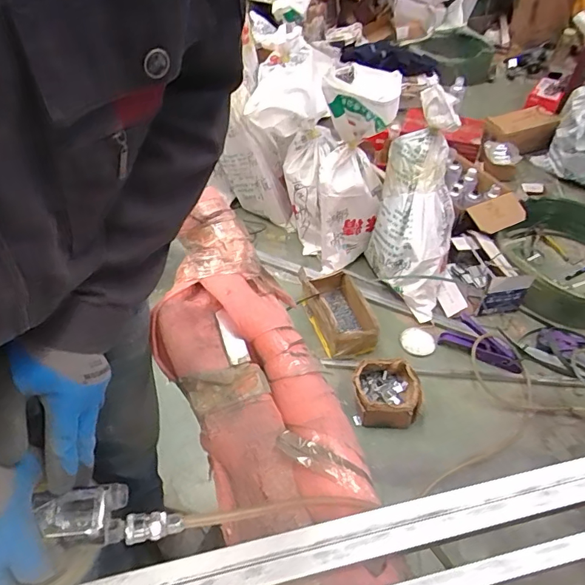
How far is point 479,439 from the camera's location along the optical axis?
1241 millimetres

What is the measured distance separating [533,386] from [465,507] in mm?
1025

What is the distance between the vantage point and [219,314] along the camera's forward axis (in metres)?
0.68

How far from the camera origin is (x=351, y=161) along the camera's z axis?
152.2 centimetres

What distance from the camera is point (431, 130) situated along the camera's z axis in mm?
1444

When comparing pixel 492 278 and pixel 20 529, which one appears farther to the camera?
pixel 492 278

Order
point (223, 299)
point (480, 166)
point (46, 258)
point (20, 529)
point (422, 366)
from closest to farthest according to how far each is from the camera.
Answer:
point (46, 258) → point (20, 529) → point (223, 299) → point (422, 366) → point (480, 166)

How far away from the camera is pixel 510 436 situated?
49.53 inches

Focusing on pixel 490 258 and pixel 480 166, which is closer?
pixel 490 258

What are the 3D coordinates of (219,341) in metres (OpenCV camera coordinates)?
(-0.104, 0.070, 0.654)

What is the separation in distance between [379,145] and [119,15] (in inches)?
76.46

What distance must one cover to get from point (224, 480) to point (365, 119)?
1194mm

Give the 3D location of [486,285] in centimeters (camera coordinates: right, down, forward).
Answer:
(66.8, -2.4, 159.0)

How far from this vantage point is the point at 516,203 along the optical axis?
1780mm

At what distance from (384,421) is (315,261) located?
0.69m

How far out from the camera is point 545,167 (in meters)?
2.47

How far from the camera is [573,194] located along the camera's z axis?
2.25 metres

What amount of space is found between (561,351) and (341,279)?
0.72 metres

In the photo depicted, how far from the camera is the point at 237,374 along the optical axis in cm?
62.0

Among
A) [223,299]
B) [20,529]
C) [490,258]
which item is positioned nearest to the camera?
[20,529]

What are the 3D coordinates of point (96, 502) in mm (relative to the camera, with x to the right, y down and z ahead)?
(-175, 187, 411)

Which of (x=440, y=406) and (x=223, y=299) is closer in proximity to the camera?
(x=223, y=299)

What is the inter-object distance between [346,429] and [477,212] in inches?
59.12
